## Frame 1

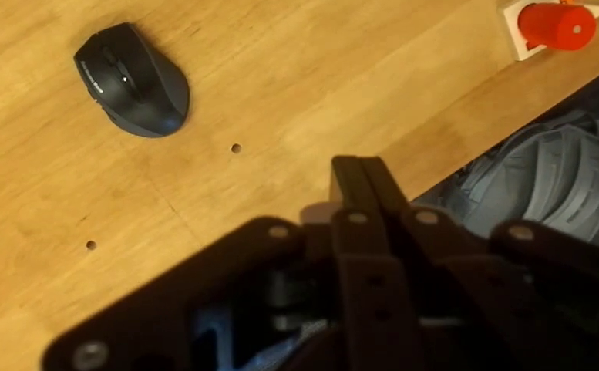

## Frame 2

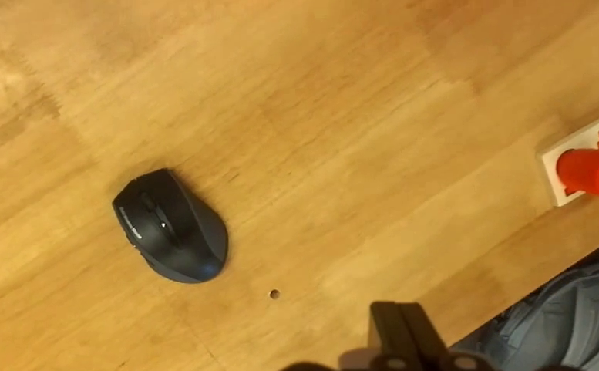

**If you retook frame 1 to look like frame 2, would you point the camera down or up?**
Up.

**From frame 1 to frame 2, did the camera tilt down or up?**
Up.

